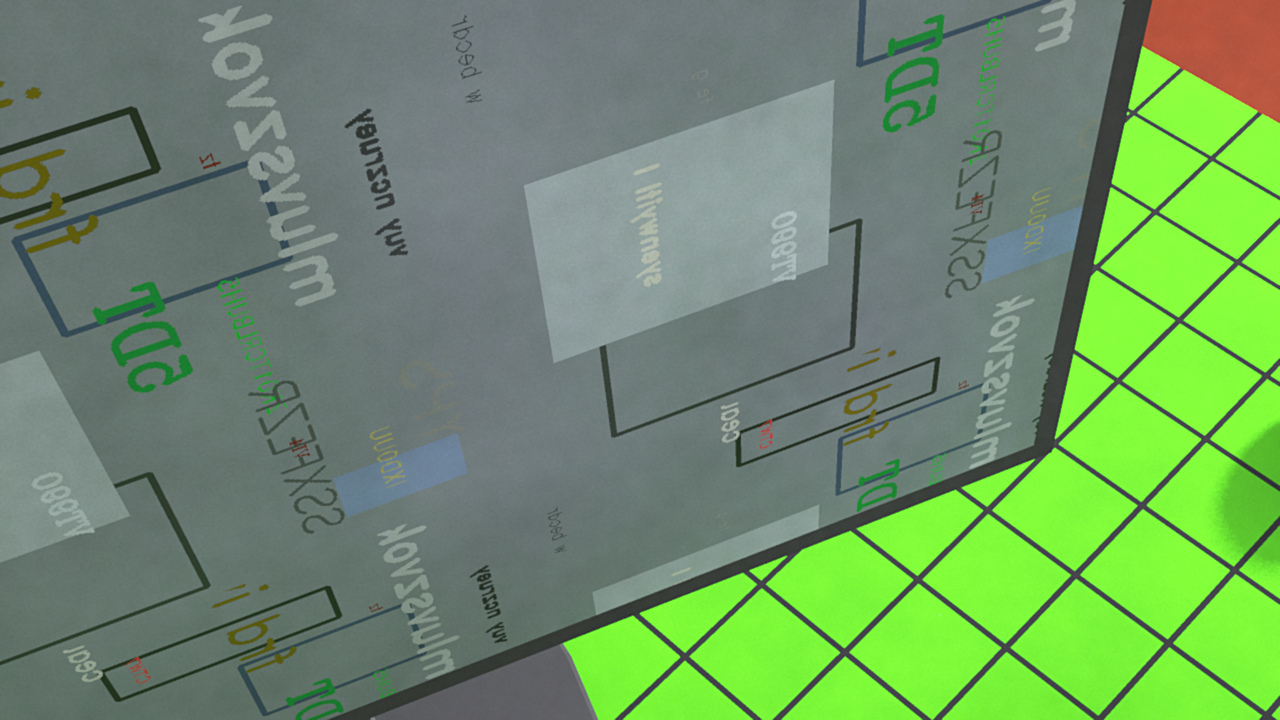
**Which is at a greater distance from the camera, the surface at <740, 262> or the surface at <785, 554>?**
surface at <785, 554>

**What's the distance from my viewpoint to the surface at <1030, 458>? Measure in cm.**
64.0

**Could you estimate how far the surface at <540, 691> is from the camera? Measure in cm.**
74.6

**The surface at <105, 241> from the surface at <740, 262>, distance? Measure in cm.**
17.1

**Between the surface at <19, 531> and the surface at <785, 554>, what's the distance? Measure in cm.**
26.7

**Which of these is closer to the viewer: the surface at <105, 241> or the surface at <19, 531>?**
surface at <105, 241>

